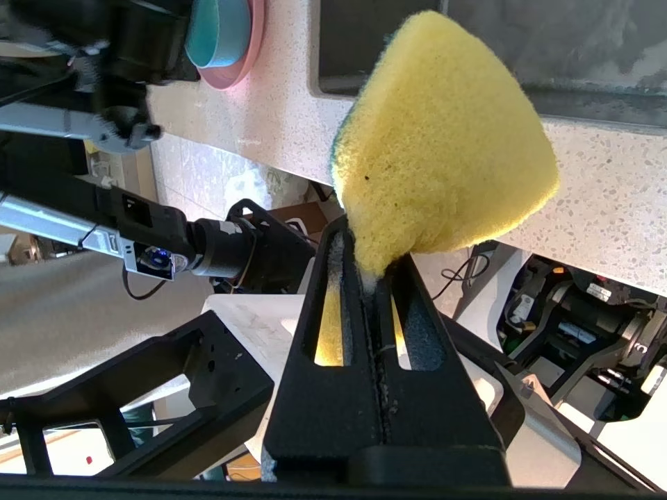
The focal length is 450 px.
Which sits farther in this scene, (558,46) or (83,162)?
(83,162)

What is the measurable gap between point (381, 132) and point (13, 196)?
16.11 inches

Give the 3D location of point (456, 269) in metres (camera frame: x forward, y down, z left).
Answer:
(1.219, 0.053, -0.325)

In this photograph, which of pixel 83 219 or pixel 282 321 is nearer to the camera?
pixel 282 321

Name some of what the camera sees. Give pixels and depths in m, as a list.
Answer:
- pink plate (224, 77): 0.611 m
- bent yellow sponge (442, 139): 0.110 m
- teal bowl (219, 30): 0.534 m

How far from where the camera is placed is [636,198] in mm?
297

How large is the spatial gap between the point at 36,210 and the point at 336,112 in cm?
31.5

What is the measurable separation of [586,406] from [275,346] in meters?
1.041

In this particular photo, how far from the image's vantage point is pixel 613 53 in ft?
1.549

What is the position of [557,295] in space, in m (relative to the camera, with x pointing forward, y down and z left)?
(1.058, 0.106, -0.517)

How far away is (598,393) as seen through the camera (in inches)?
42.48

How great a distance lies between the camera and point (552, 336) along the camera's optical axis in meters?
1.018

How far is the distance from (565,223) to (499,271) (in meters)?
0.838

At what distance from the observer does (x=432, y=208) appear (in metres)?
0.113

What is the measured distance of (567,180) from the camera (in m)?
0.327

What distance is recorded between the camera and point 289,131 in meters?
0.568

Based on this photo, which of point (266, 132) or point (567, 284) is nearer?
point (266, 132)

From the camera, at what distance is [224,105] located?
2.237ft
